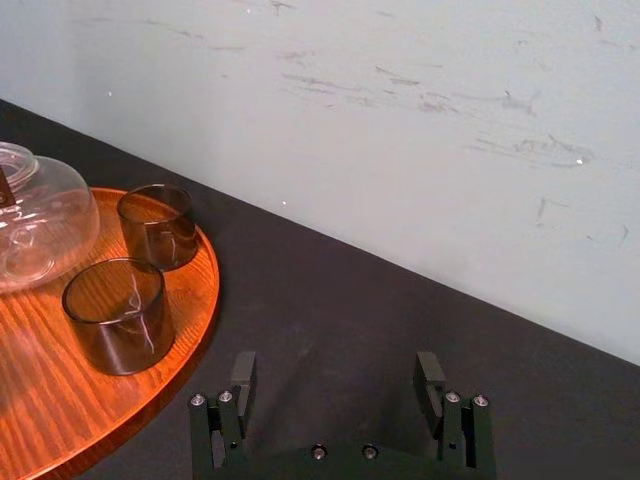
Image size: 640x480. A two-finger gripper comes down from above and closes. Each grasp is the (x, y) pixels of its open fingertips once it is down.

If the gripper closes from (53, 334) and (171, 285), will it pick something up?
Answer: Yes

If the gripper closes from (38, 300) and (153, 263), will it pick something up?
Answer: No

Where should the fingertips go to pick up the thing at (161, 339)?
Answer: [[55, 337], [182, 298]]

